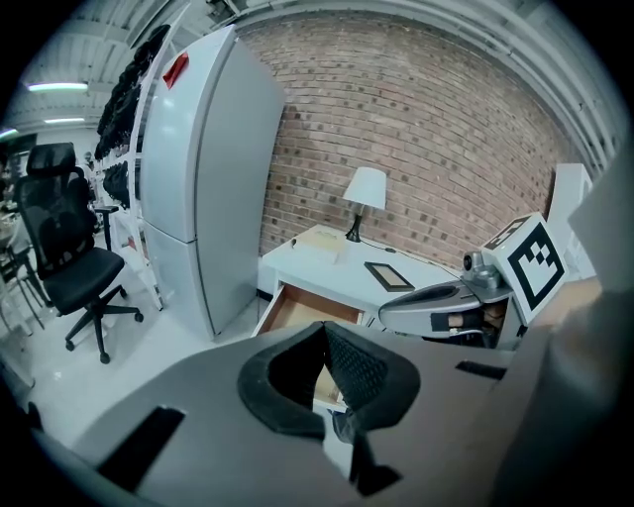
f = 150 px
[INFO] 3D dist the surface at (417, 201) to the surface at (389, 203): 6.6 inches.
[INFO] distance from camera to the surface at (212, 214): 21.5 inches.
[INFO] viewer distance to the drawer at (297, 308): 21.9 inches.
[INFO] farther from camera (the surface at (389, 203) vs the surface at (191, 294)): The surface at (389, 203).
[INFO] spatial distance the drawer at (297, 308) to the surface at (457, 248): 40.6 inches.
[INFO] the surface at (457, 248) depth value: 30.3 inches.
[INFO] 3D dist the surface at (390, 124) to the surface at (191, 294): 53.6 inches.
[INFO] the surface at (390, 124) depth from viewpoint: 25.2 inches.
